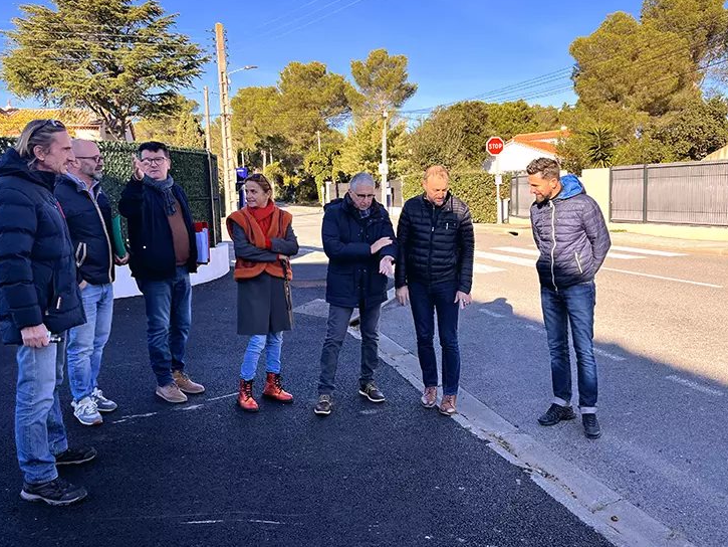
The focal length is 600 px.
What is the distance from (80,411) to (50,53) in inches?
1366

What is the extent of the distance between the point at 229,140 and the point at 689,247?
14151 millimetres

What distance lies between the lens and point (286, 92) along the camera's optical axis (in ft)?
185

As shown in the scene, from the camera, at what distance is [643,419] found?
13.8ft

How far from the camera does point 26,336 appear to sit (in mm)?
2996

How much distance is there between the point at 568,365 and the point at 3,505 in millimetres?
3516

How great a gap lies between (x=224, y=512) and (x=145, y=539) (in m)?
0.39

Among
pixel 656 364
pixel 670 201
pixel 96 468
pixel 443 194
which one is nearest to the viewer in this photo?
pixel 96 468

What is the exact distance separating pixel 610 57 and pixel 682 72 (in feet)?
13.4

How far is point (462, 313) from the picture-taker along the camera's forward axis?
805 centimetres

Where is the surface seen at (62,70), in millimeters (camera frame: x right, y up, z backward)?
(-16358, 10998, -32479)

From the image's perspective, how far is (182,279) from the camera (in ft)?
15.5

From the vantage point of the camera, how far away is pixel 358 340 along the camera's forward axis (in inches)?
266

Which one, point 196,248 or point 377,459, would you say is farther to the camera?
point 196,248

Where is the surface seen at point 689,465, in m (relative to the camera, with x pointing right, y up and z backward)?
(1.91, -1.12, -3.49)

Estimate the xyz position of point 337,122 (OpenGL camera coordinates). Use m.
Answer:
(-2.44, 14.20, -55.88)

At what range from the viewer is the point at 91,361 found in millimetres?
4409

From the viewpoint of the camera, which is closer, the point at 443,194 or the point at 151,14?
the point at 443,194

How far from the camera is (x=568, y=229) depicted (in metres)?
3.96

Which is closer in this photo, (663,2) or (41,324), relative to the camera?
(41,324)

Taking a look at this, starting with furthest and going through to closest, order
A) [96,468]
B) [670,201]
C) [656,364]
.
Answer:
[670,201], [656,364], [96,468]

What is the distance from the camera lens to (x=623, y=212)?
19624mm

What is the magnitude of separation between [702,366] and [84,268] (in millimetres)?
5220
